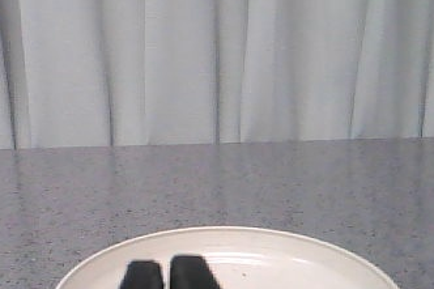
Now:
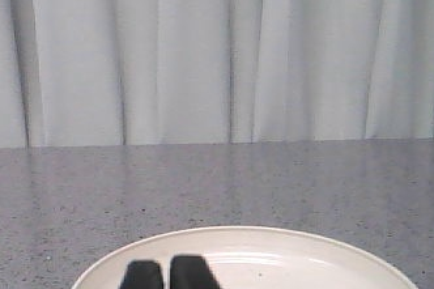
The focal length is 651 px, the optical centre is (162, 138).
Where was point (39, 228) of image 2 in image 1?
[25, 229]
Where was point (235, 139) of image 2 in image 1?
[222, 139]
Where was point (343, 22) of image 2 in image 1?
[328, 23]
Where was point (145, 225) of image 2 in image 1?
[131, 226]
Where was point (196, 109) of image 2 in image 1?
[183, 109]
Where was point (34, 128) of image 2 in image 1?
[21, 129]
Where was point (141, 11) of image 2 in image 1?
[128, 11]
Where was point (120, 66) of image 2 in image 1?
[107, 66]
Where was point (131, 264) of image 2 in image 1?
on the gripper
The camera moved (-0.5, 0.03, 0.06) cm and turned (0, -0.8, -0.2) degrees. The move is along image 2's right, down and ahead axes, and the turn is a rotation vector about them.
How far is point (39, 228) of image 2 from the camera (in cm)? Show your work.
Match in image 1: (25, 229)
Lens distortion: small
With the camera's turn undone = (25, 229) rotated by (0, 0.8, 0.2) degrees = (34, 228)
Shift in x = 34 - 39 = -5 px, too small to triangulate
Depth by eye ≈ 54.0 cm
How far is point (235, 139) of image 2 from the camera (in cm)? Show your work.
Match in image 1: (222, 139)
Lens distortion: small
With the camera's turn undone = (222, 139) rotated by (0, 0.8, 0.2) degrees = (231, 139)
Shift in x = 231 - 235 = -4 px, too small to triangulate
Depth by eye ≈ 78.4 cm
